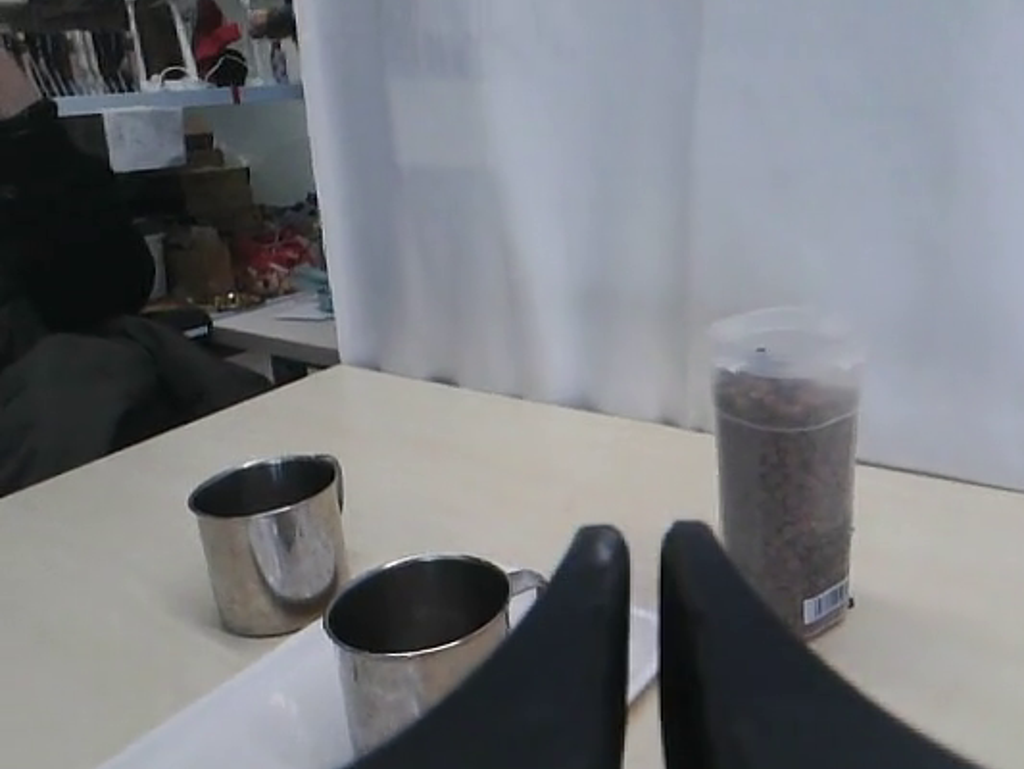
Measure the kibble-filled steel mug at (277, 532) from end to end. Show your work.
Physical span: about 10.2 cm
Opposite edges: (257, 460), (304, 625)
Span in the image = sqrt((304 - 257)^2 + (625 - 460)^2) = 172 px
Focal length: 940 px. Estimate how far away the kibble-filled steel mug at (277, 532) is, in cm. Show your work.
Depth = focal length * physical span / span in the image = 940 * 10.2 / 172 = 55.7 cm
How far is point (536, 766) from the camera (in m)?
0.06
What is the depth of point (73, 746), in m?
0.47
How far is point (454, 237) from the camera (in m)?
0.89
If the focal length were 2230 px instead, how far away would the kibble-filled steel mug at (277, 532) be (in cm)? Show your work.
Depth = focal length * physical span / span in the image = 2230 * 10.2 / 172 = 132.2 cm
